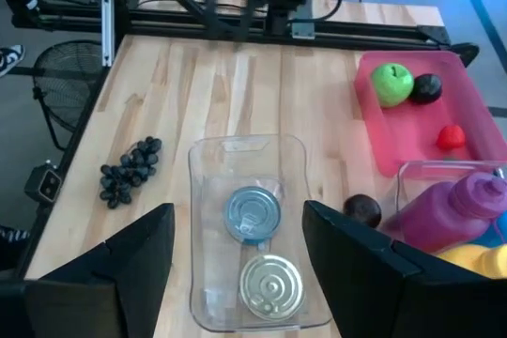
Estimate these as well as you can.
> Would it be wrong to say the purple bottle located at column 446, row 217 is in the right half of the picture?
No
> Is the purple bottle located at column 446, row 217 in the direction the gripper goes when it moves left in the camera image?
No
